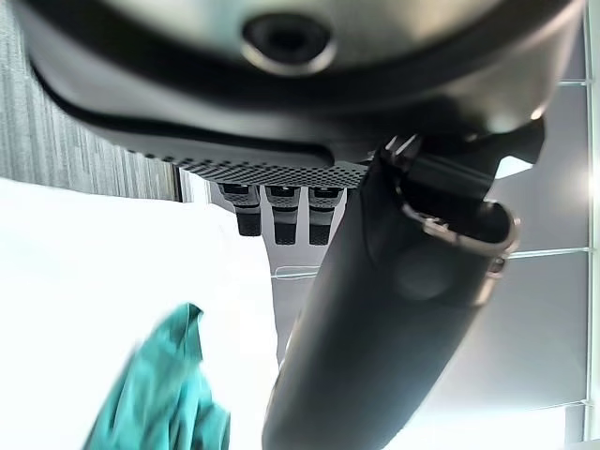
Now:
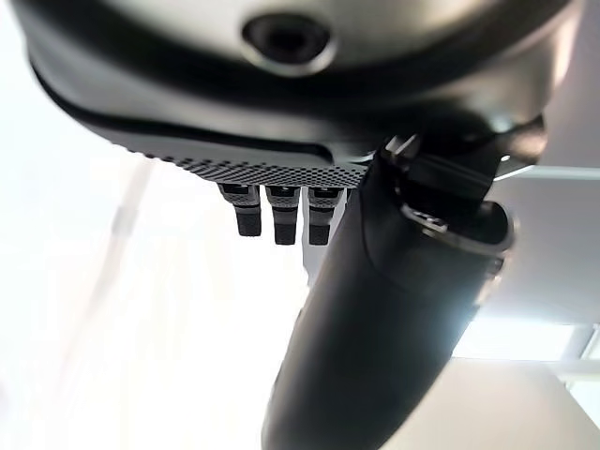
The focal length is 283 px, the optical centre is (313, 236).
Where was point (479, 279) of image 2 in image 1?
on the gripper
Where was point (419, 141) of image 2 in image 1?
on the gripper
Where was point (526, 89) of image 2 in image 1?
on the gripper
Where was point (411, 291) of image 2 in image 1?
on the gripper
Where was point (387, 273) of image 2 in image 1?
on the gripper
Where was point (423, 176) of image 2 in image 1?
on the gripper
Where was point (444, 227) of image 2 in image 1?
on the gripper
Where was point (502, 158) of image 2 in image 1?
on the gripper
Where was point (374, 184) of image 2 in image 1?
on the gripper
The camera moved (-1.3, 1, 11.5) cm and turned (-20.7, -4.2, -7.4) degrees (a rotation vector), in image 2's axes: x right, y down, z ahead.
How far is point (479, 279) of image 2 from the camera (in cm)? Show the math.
In image 1: it moves with the camera, so can't triangulate
Depth by eye ≈ 6.0 cm
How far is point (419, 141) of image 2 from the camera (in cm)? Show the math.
In image 1: it moves with the camera, so can't triangulate
Depth by eye ≈ 6.2 cm
